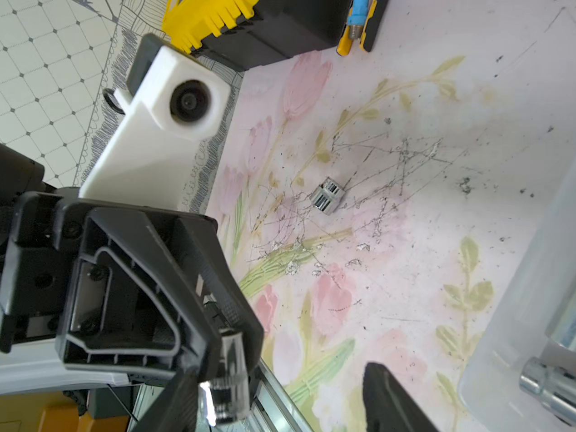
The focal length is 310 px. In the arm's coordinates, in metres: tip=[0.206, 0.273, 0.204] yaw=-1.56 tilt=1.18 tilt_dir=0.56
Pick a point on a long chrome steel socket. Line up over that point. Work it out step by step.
Long chrome steel socket: pixel (565, 394)
Going straight down, the gripper lands at: (511, 375)
Error right in the image ~ 0.031 m
Error up in the image ~ -0.008 m
Image right, in the arm's axes = (cos(yaw), sin(yaw)) = (cos(-1.56), sin(-1.56)) = (0.011, -1.000)
Image up, in the arm's axes = (-sin(yaw), cos(yaw)) = (1.000, 0.011)
Move = error right * image right + error up * image up = 0.031 * (0.011, -1.000) + (-0.008) * (1.000, 0.011) = (-0.008, -0.031) m
Target = tip + move = (0.206, 0.273) + (-0.008, -0.031) = (0.198, 0.242) m
Length of the move = sqrt((-0.008)**2 + (-0.031)**2) = 0.032 m
Already lined up (within 0.02 m)? 0.032 >= 0.02, so no
